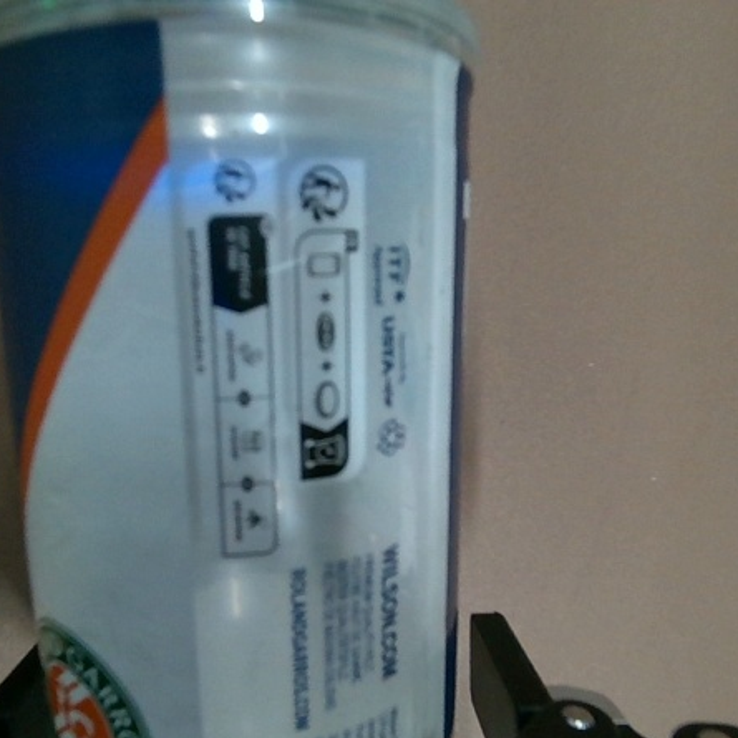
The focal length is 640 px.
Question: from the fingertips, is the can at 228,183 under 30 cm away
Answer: yes

